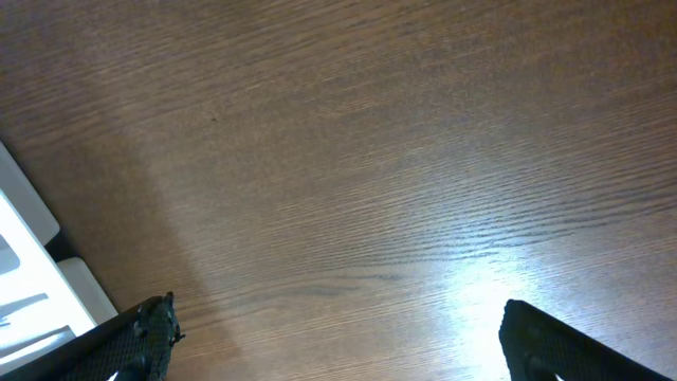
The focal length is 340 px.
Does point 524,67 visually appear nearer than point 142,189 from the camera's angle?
Yes

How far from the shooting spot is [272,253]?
0.268 m

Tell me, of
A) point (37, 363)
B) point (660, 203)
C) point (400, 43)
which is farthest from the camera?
point (660, 203)

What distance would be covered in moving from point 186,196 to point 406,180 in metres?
0.163

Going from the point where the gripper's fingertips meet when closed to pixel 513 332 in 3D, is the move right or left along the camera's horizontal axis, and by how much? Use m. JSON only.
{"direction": "right", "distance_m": 0.046}

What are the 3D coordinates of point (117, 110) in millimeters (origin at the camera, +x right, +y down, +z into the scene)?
(-152, -55, 238)

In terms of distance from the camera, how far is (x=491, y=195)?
0.818ft

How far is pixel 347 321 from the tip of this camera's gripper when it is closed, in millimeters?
205

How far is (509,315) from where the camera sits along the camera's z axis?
91mm

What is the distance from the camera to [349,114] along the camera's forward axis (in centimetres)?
23.5

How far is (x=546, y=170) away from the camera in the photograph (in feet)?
0.798

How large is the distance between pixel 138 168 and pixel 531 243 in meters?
0.300

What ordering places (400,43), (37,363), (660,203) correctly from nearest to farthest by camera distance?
(37,363), (400,43), (660,203)

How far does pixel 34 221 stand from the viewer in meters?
0.246

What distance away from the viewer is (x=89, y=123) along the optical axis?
24.1 cm

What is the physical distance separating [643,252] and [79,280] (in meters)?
0.432

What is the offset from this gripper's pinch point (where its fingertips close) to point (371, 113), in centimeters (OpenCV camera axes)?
(2.5, -8.6, 14.0)

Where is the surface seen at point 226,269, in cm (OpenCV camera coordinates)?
(-8.6, 6.4, 27.3)

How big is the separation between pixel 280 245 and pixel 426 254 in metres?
0.113

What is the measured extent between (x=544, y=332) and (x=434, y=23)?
0.648 ft

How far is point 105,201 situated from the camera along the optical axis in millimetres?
258

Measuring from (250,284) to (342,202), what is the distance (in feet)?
0.335

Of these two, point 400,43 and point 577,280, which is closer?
point 400,43

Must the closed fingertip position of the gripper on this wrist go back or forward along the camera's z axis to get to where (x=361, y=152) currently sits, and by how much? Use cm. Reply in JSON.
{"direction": "forward", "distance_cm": 14.8}

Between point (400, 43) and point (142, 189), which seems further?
point (142, 189)

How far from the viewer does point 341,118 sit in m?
0.236

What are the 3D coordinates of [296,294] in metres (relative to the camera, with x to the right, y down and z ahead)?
(-0.031, 0.086, 0.278)
